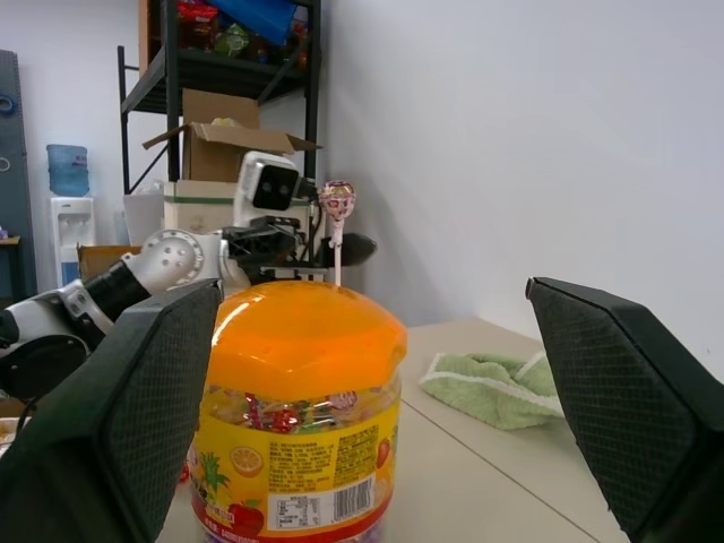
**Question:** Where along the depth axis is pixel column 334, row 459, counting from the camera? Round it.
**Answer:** 10 inches

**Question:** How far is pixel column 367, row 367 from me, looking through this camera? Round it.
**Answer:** 10 inches

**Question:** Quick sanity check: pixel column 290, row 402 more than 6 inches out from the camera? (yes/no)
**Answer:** yes

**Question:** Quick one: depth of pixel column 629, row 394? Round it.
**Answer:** 3 inches

